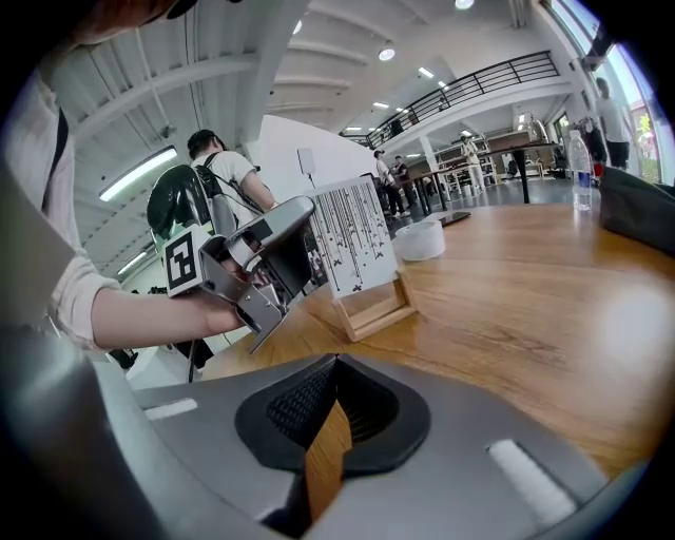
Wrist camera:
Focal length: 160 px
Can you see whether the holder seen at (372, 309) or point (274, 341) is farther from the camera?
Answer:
Point (274, 341).
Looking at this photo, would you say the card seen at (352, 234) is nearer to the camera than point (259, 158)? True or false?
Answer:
True.
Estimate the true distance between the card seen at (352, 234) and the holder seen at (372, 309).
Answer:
About 4.4 inches.
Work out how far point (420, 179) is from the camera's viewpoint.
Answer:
About 103.9 inches.
